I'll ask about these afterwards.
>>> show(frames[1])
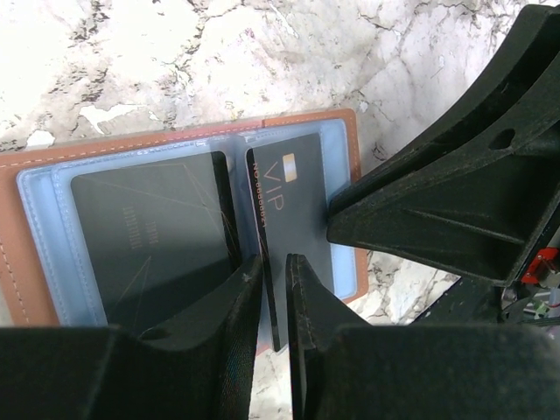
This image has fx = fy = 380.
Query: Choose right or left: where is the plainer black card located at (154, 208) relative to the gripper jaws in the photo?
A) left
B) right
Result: A
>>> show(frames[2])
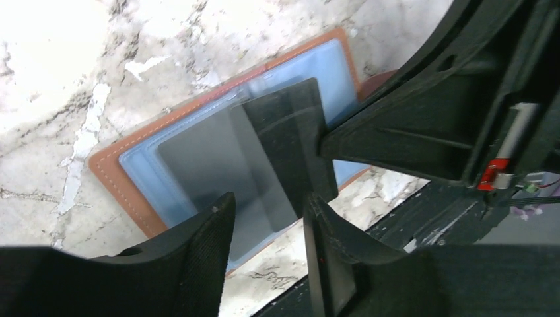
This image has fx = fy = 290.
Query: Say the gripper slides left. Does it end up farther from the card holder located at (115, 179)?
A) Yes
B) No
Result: B
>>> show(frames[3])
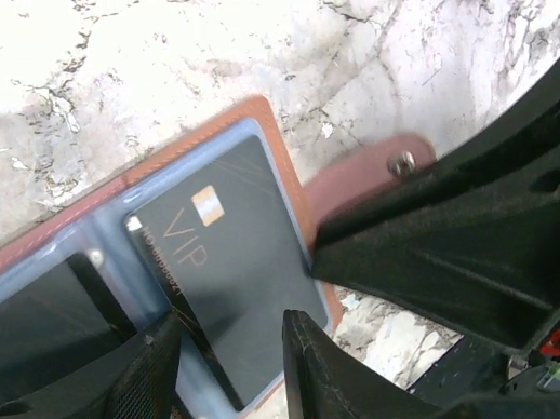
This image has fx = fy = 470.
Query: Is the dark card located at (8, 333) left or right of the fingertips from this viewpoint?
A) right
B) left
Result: B
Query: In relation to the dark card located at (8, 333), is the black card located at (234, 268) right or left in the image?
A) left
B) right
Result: B
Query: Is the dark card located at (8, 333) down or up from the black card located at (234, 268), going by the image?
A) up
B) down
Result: B
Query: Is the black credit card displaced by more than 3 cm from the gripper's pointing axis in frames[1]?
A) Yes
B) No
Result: B
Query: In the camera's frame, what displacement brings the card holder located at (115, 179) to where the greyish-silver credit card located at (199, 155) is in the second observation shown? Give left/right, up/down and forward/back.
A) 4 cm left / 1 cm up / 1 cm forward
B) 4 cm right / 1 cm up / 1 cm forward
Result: B
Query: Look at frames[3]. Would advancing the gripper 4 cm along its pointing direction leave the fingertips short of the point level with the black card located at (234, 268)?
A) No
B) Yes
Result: A
